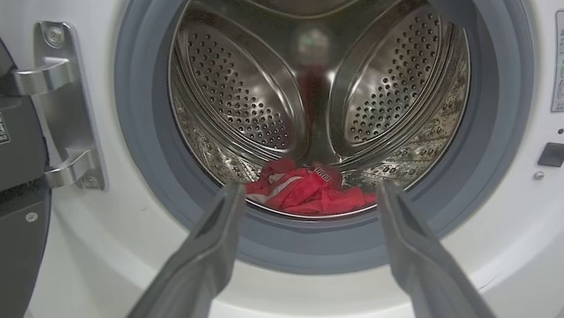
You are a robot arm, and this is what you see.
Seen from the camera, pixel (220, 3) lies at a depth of 596 millimetres.
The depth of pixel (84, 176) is 320 millimetres.
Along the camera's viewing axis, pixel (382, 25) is 601 millimetres out.
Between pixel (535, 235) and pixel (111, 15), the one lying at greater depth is pixel (535, 235).
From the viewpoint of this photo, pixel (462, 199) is 306 millimetres away.
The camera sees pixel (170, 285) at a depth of 75 millimetres.
